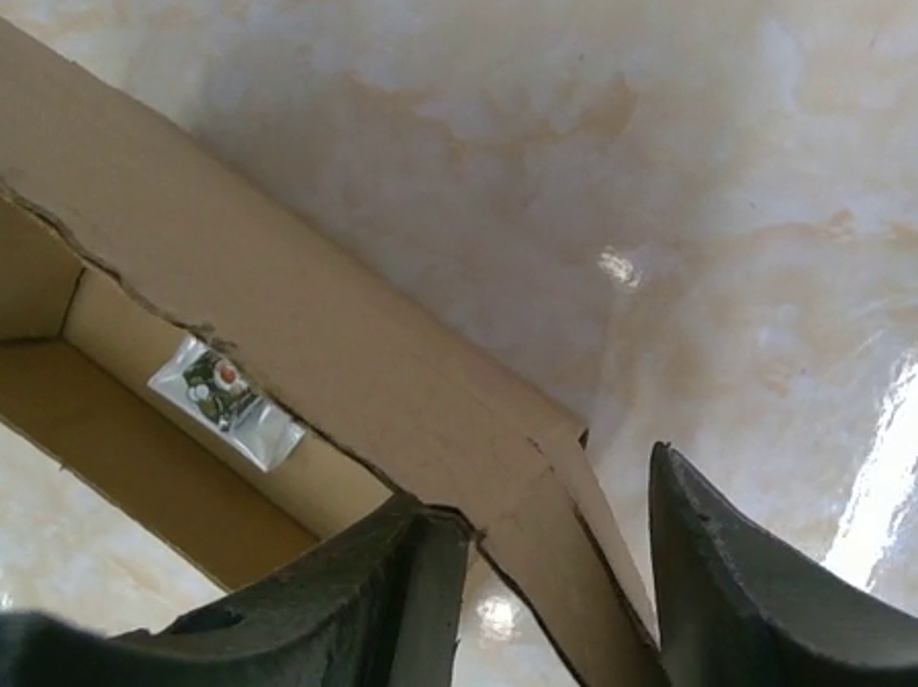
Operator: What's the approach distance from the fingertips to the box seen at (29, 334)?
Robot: about 10.7 cm
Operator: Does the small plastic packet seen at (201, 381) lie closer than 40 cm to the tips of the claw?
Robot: yes
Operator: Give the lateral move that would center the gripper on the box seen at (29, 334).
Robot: 19.1 cm left
